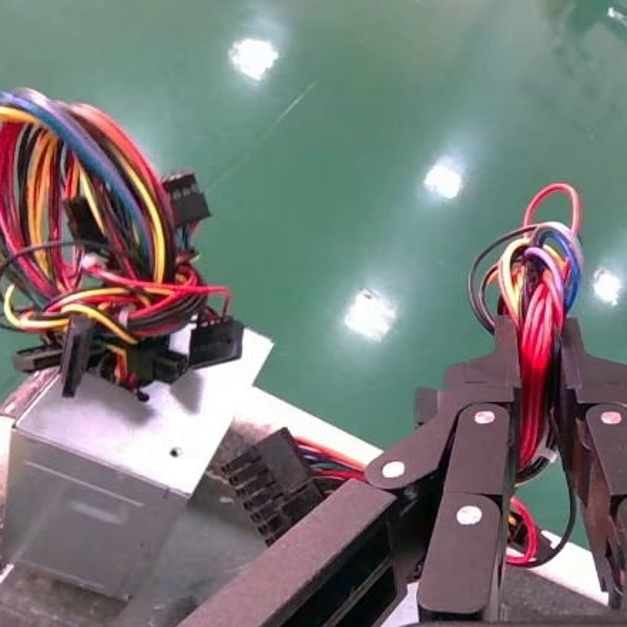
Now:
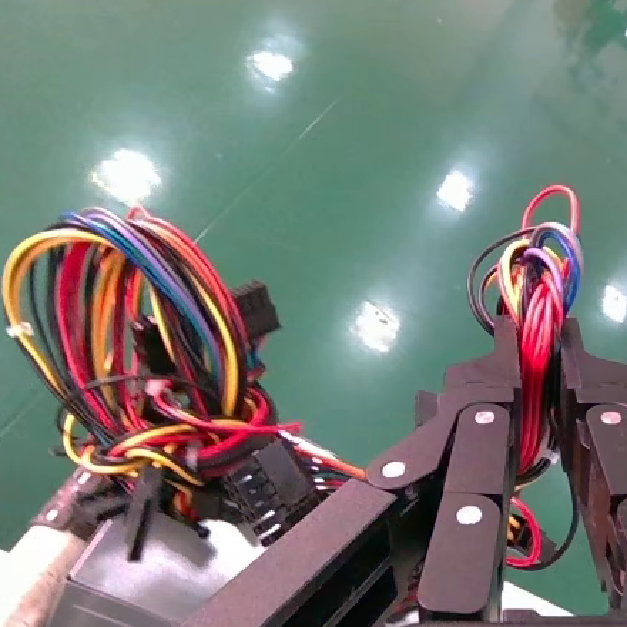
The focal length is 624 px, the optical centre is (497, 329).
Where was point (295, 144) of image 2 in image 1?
[279, 127]
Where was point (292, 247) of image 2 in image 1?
[279, 228]
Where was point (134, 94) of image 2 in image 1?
[115, 80]
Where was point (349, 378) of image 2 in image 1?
[339, 356]
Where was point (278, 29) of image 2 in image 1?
[259, 13]
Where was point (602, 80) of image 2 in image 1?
[587, 60]
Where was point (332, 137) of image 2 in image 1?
[316, 120]
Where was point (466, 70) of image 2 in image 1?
[450, 52]
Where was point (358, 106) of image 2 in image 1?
[342, 88]
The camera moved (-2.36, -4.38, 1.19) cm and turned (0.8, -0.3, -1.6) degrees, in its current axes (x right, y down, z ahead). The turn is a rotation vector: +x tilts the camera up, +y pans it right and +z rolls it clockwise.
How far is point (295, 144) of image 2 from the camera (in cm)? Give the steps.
Match in image 1: (279, 127)
Lens distortion: small
Without the rotation = (279, 127) rotated by (-0.8, 0.3, 1.6) degrees = (289, 131)
Disparity in y = 131 - 144 = -13 px
Pixels from centre = 131 - 329 = -198 px
Depth = (focal length × move down - pixels from centre × move ahead) / disparity = (624 × (-4.38) - (-198) × 1.19) / (-13) = (-2733.12 - (-235.62)) / (-13) = -2497.5 / (-13) = 192.1 cm
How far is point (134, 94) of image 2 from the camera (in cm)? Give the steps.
Match in image 1: (115, 80)
Lens distortion: small
Without the rotation = (115, 80) rotated by (-0.8, 0.3, 1.6) degrees = (128, 80)
Disparity in y = 80 - 94 = -14 px
Pixels from centre = 80 - 329 = -249 px
Depth = (focal length × move down - pixels from centre × move ahead) / disparity = (624 × (-4.38) - (-249) × 1.19) / (-14) = (-2733.12 - (-296.31)) / (-14) = -2436.81 / (-14) = 174.1 cm
